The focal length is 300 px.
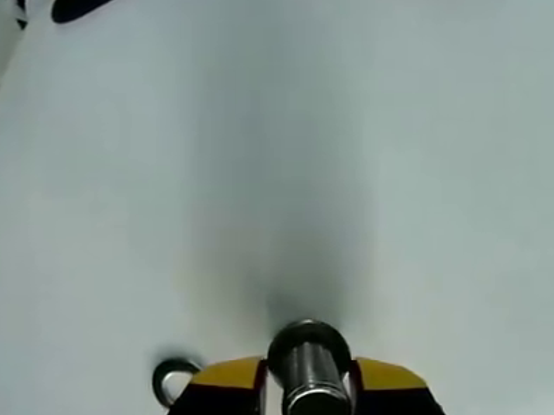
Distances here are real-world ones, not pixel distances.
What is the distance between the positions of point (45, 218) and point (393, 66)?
0.807 ft

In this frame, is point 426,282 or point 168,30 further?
point 168,30

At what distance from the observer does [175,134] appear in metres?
0.161

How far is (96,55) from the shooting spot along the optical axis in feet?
0.609

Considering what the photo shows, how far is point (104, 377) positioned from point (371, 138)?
0.673 feet

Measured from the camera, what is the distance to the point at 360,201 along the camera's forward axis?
145mm

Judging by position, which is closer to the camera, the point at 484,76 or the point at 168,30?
the point at 484,76

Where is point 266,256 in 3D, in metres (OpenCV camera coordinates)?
(-0.005, 0.024, 0.142)

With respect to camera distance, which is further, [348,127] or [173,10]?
[173,10]

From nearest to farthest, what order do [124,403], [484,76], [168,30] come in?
[124,403] → [484,76] → [168,30]

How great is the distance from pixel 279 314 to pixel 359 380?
0.062 m

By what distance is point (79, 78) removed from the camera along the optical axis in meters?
0.182

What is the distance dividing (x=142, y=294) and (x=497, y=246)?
0.648ft

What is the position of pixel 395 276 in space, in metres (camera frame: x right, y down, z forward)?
(0.058, 0.033, 0.136)

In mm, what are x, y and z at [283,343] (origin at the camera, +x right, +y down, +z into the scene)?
(2, 60, 123)

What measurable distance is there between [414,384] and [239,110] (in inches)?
6.04

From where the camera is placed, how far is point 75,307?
14.3 cm

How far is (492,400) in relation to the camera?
0.373 feet

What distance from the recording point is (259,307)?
13.7 cm

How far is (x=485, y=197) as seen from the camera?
0.141m

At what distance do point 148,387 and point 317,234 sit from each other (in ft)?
0.408

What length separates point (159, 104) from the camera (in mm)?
167

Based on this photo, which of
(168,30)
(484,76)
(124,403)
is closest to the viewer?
(124,403)
